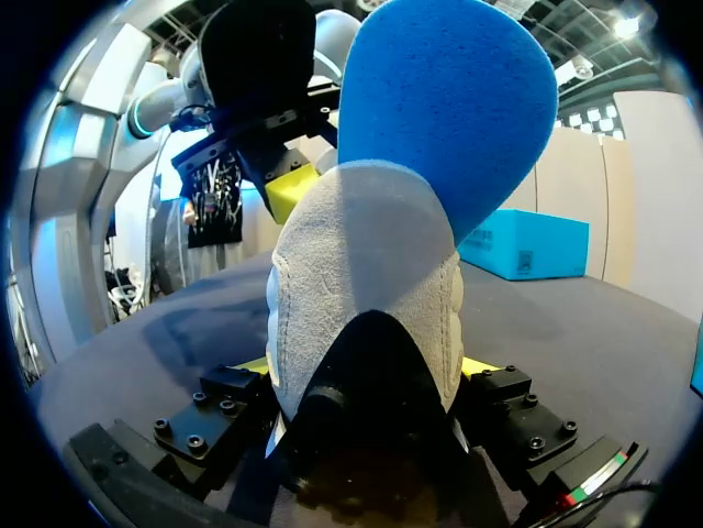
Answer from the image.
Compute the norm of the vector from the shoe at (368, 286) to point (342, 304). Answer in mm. 9 mm
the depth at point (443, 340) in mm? 69 mm
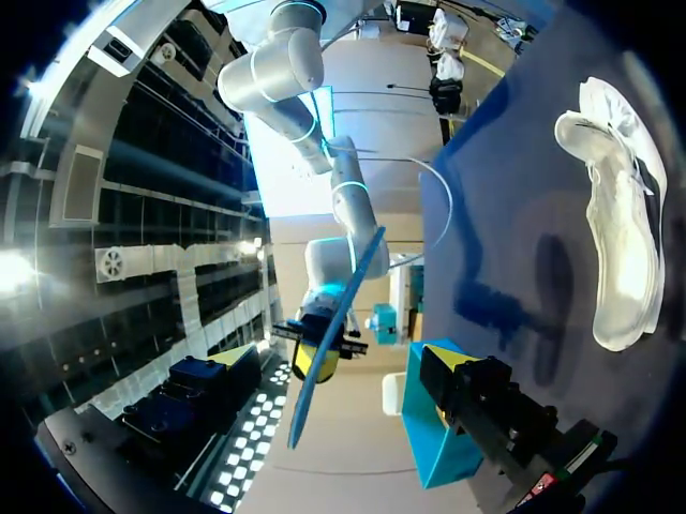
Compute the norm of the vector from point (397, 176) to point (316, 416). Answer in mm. 2670 mm
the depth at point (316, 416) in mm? 2096 mm
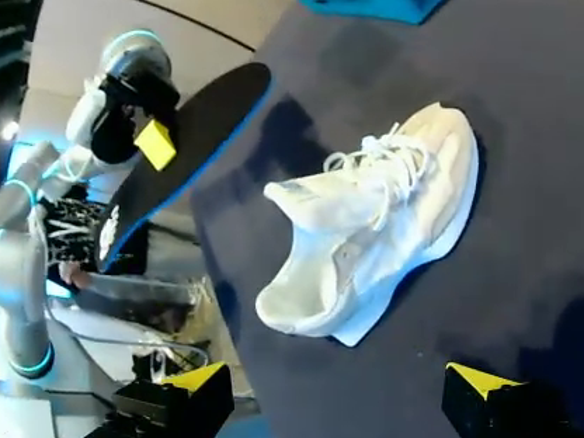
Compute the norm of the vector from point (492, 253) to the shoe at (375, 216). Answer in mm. 122 mm
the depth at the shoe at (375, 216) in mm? 227 mm
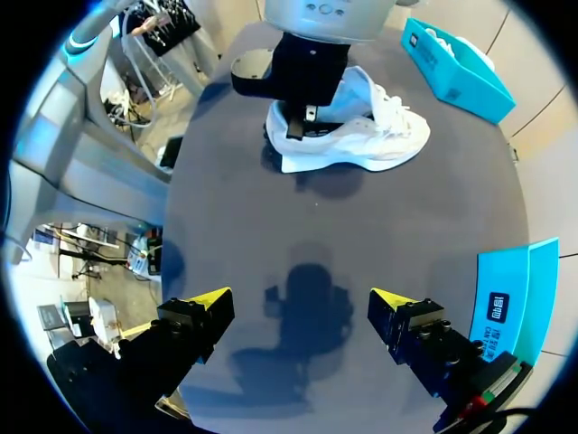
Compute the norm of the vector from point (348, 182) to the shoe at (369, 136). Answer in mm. 90 mm
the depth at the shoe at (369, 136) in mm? 237 mm
